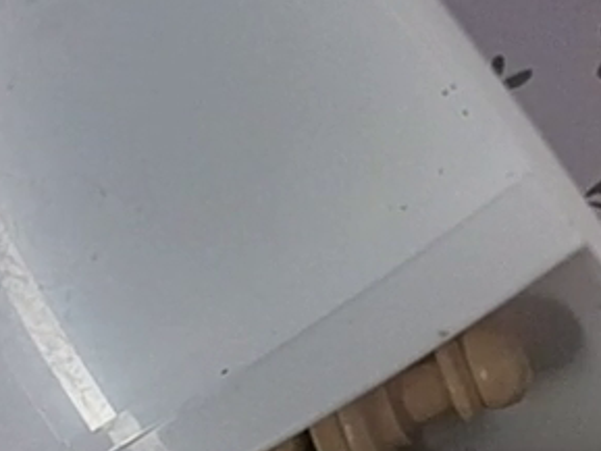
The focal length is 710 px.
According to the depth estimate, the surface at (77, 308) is 0.10 m from the camera.
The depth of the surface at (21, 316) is 0.10 m.
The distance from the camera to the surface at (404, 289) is 0.09 m.
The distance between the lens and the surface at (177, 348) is 0.10 m.
